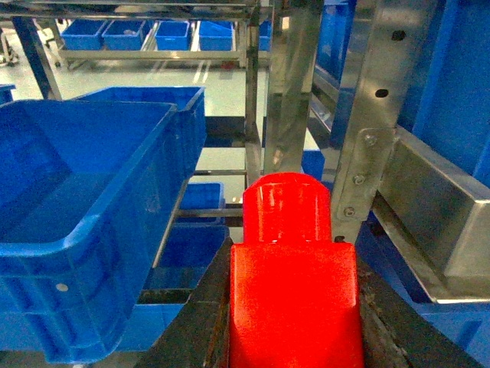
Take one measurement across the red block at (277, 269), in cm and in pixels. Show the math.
True span ≈ 3.2 cm
Endpoints: (230, 269), (356, 269)
Span in pixels = 356 - 230 = 126 px
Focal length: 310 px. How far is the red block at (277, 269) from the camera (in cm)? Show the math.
Distance from the camera = focal length * true span / span in pixels = 310 * 3.2 / 126 = 7.9 cm
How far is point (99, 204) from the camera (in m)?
0.300
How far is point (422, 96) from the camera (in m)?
0.299
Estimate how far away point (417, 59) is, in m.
0.274
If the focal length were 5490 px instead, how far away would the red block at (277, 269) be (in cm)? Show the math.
Distance from the camera = focal length * true span / span in pixels = 5490 * 3.2 / 126 = 139.4 cm
